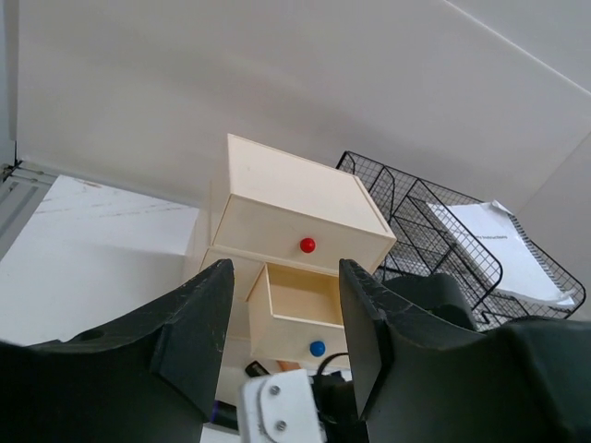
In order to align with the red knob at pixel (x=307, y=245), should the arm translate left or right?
right
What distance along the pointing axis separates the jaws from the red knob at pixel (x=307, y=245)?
18.2 centimetres
